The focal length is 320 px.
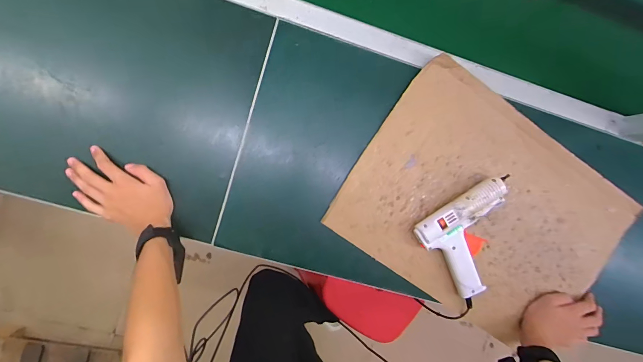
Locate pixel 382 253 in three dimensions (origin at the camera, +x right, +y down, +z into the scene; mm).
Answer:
(107, 128, 564)

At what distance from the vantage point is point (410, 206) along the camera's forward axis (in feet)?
1.86

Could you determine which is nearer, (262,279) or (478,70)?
(478,70)

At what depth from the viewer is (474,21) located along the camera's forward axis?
1.34m

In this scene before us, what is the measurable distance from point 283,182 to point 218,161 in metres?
0.11

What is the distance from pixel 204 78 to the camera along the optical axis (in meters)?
0.55

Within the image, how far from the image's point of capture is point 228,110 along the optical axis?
1.788 feet

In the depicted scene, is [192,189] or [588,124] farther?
[588,124]

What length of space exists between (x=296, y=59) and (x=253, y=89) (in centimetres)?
8.8

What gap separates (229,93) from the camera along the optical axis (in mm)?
547

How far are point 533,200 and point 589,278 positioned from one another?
18.4 cm

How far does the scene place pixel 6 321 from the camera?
1.16m

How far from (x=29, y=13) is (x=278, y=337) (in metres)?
0.71

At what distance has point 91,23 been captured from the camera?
0.51m

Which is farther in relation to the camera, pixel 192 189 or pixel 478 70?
pixel 478 70

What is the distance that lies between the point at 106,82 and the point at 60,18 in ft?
0.37

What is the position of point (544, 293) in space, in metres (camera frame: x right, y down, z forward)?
(0.409, 0.205, 0.585)

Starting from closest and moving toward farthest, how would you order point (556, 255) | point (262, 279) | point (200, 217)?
1. point (200, 217)
2. point (556, 255)
3. point (262, 279)

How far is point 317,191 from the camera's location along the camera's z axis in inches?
22.01

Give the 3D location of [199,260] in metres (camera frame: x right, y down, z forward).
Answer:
(-0.475, 0.307, 1.241)

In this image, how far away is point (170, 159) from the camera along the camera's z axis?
53.5cm

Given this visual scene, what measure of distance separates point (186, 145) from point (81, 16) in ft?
0.83

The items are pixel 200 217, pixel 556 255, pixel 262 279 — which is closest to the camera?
pixel 200 217
